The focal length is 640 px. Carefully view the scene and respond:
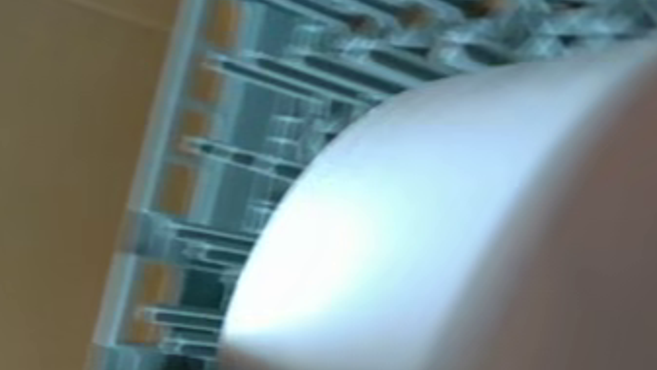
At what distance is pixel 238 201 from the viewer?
44.7cm

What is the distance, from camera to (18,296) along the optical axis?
1.900ft

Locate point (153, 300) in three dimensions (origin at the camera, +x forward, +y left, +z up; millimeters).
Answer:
(434, 122, -80)

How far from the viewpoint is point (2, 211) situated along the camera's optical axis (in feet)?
1.84

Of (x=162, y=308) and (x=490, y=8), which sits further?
(x=162, y=308)

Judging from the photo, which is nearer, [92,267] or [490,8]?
[490,8]

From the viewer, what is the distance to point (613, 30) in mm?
248

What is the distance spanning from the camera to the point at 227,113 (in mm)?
438

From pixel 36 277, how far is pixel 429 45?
0.44 metres

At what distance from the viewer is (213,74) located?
43.5 cm

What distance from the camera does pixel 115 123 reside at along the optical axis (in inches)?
23.65

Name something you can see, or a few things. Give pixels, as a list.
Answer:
- blurred white bowl [523, 281]

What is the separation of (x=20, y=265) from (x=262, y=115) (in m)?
0.30

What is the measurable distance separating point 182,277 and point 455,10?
254 mm

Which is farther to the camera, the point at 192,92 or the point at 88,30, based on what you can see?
the point at 88,30

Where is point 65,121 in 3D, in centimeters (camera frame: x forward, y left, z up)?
(57.6, 24.9, 6.0)

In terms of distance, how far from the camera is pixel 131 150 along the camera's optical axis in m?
0.61

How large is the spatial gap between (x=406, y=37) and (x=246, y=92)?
0.437ft
